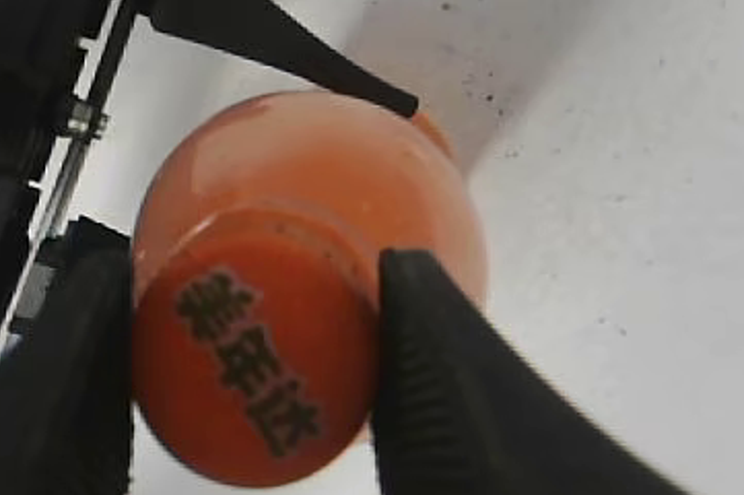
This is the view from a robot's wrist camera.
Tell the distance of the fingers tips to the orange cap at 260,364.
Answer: 8 mm.
